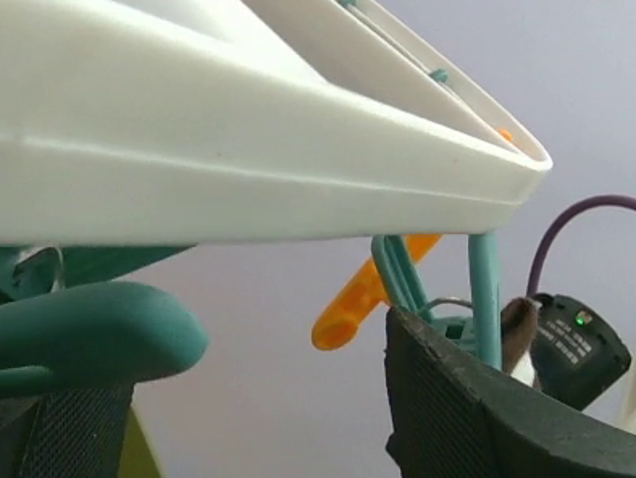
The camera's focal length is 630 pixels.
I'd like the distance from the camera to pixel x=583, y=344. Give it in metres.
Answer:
approx. 0.346 m
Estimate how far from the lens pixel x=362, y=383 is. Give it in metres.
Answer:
approx. 0.883 m
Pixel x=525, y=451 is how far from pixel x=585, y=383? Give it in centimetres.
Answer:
approx. 29.7 cm
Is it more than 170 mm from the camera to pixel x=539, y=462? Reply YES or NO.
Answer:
NO
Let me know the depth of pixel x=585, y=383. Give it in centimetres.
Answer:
approx. 34.4 cm
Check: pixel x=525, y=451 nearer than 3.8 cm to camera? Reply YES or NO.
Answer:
NO
